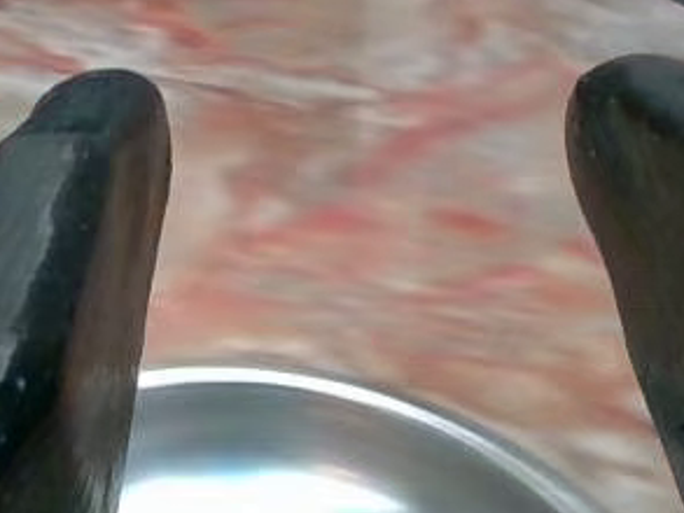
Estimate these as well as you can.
Operator: Depth of the spot at pixel 227,290 from the viewer? A rough figure will do.
Robot: 0.33 m
Operator: how far apart the spot at pixel 645,78 and the spot at pixel 64,322
A rough figure will do.
Robot: 0.06 m
Operator: How far are the spot at pixel 54,26 and the spot at pixel 353,434 from each other? A rough figure will do.
Robot: 0.45 m
Operator: depth from camera for the spot at pixel 24,208
A rough figure will do.
Robot: 0.07 m
